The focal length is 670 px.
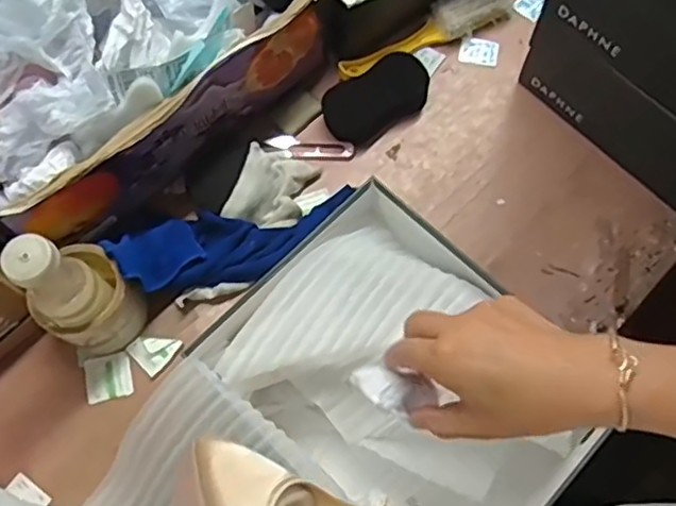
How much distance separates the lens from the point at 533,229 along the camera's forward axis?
0.717 metres

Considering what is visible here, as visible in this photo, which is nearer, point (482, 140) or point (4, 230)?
point (4, 230)

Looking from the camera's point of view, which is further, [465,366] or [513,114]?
[513,114]

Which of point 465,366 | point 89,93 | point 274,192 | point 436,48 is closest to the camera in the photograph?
point 465,366

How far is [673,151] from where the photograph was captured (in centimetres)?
66.6

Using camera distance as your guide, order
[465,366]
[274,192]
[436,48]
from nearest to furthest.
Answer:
[465,366], [274,192], [436,48]

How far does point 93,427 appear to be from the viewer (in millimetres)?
646

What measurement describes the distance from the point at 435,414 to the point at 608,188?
0.424 m

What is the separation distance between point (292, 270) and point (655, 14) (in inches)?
14.55

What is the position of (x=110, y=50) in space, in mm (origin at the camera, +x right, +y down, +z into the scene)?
(-216, -192, 635)

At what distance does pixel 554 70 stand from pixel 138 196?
1.509 ft

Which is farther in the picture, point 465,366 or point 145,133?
point 145,133

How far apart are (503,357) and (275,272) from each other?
268mm

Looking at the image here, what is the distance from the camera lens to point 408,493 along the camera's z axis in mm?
612

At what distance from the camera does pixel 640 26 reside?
0.576 metres

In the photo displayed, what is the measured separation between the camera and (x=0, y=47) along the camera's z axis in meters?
0.600

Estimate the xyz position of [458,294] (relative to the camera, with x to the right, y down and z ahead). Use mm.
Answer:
(107, 37, 593)

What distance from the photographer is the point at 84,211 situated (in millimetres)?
656

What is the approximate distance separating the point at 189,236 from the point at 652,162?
0.489 m

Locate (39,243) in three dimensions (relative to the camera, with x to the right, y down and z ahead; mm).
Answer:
(-230, -7, 518)

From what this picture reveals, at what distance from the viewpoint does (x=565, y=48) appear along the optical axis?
2.227ft

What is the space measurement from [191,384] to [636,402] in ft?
1.101

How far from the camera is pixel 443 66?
0.786m
